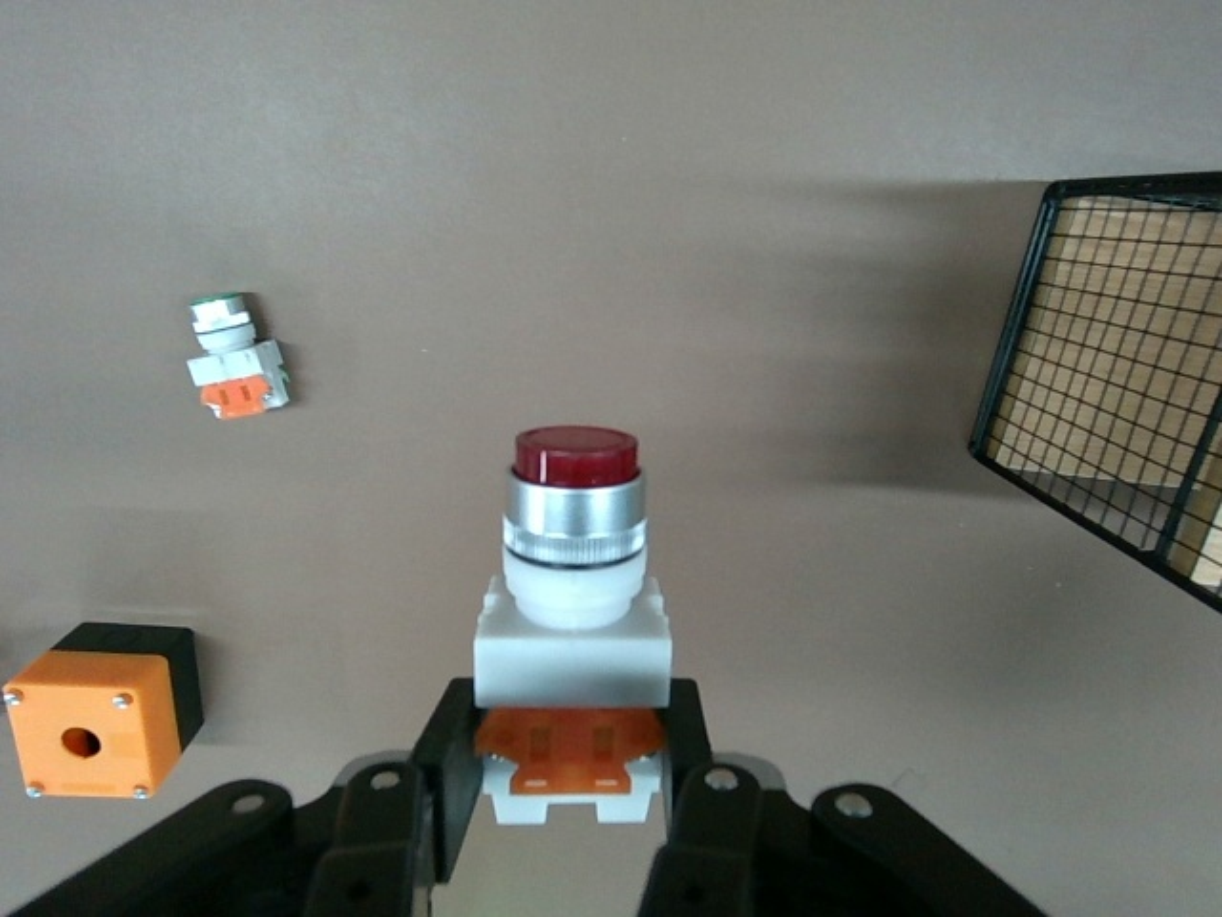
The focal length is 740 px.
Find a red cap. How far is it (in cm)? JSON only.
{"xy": [558, 457], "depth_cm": 13.9}
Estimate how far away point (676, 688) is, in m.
0.151
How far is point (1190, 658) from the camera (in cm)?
50.5
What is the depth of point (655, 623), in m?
0.147
